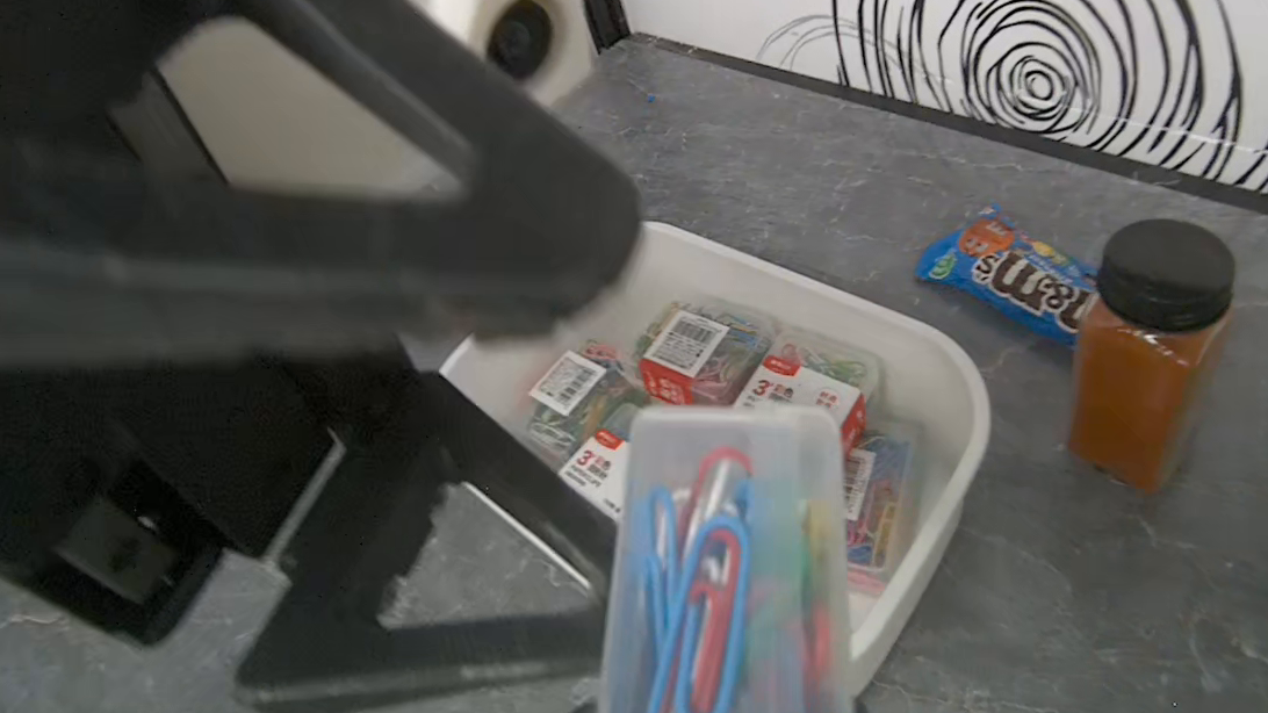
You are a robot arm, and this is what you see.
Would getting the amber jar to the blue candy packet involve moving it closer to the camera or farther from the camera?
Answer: farther
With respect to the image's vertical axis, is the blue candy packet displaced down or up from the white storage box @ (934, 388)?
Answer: up
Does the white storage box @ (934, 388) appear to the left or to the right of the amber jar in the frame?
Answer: left
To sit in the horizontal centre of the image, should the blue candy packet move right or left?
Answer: left
